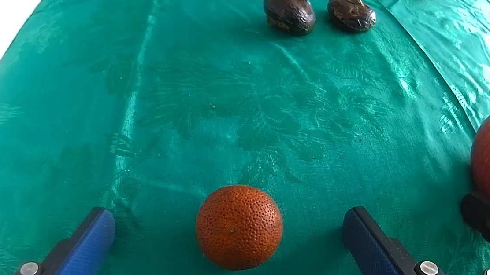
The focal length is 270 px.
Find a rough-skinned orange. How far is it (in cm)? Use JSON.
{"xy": [239, 227], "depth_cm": 8.6}
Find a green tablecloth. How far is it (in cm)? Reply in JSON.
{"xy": [187, 89], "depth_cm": 15.9}
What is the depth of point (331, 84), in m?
0.162
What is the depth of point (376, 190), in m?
0.118
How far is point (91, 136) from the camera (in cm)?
13.9
